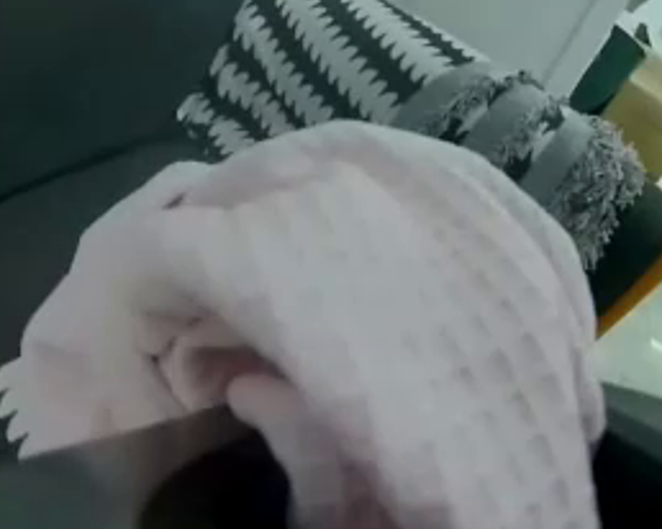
**Question:** Distance of the spot at column 576, row 44 from the lens, in inches?
**Answer:** approximately 20.4 in

**Question:** What distance is the spot at column 650, row 371 from the camera at, in inches?
**Answer:** approximately 33.7 in

**Question:** What's the distance to the spot at column 268, row 62 from the camera position, in inches?
**Answer:** approximately 16.0 in

**Question:** Tell me the distance between the camera and the spot at column 534, row 147. (Unit: inches)
**Answer:** approximately 11.6 in

**Question:** What's the distance to the spot at column 150, row 34 from the camera position, in inches?
**Answer:** approximately 13.9 in

**Question:** how about the spot at column 121, row 14, is it farther than 6 in from the camera
True or false?
**Answer:** true

**Question:** Depth of the spot at column 437, row 83 from the viewer, in inches?
**Answer:** approximately 12.6 in

